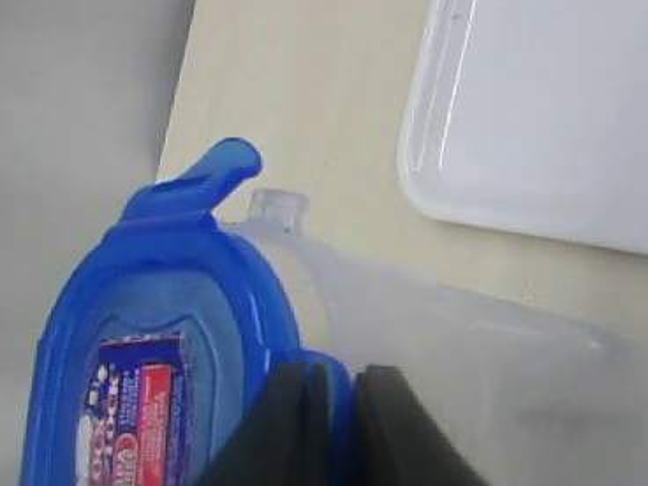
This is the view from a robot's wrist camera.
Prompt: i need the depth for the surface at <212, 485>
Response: The range from the camera to the surface at <212, 485> is 84 millimeters.

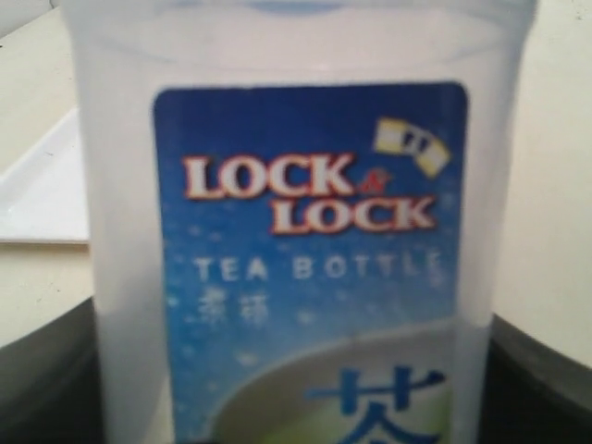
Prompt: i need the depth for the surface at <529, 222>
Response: The range from the camera to the surface at <529, 222> is 212 millimeters.

